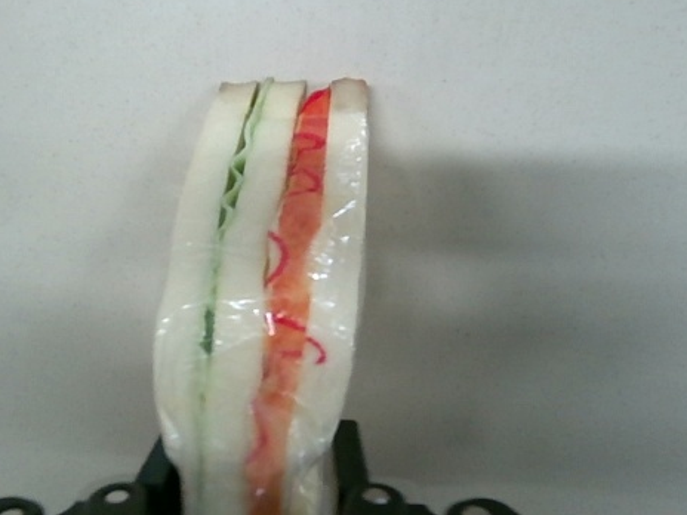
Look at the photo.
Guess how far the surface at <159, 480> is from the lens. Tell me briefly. Its depth is about 4.8 in.
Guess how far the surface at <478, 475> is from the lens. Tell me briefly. Its depth is about 8.8 in.
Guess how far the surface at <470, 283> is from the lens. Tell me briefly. Its depth is about 7.9 in.
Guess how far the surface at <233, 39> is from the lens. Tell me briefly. Its depth is about 7.0 in.
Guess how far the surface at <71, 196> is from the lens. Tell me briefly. Its depth is about 7.6 in.
